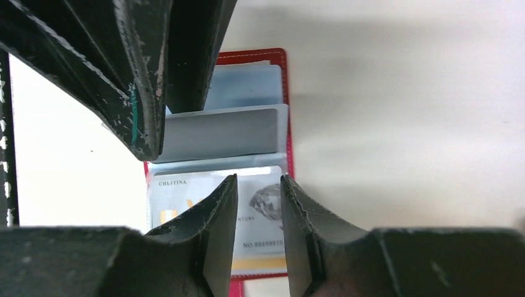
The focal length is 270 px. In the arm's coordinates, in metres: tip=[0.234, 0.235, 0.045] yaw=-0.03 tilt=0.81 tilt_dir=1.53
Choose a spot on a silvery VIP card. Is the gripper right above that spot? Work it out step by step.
Silvery VIP card: pixel (177, 190)
Going straight down, the gripper lands at: (258, 172)
Error right in the image ≈ -0.053 m
Error up in the image ≈ -0.011 m
Image right, in the arm's axes = (cos(yaw), sin(yaw)) = (cos(-0.03), sin(-0.03)) = (1.000, -0.030)
Image up, in the arm's axes = (-sin(yaw), cos(yaw)) = (0.030, 1.000)
Move = error right * image right + error up * image up = -0.053 * (1.000, -0.030) + (-0.011) * (0.030, 1.000) = (-0.053, -0.009) m
Goal = tip + move = (0.234, 0.235) + (-0.053, -0.009) = (0.181, 0.226) m
Length of the move = sqrt((-0.053)^2 + (-0.009)^2) = 0.054 m
Lined up (within 0.02 m)? 0.054 >= 0.02, so no
